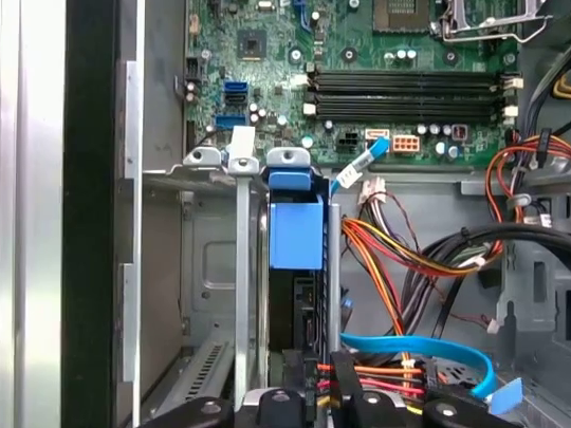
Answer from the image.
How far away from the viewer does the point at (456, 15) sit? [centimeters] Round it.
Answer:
Approx. 30 cm
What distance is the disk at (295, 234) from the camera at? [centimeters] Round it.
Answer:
Approx. 17 cm
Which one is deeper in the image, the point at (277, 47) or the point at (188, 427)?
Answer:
The point at (277, 47)
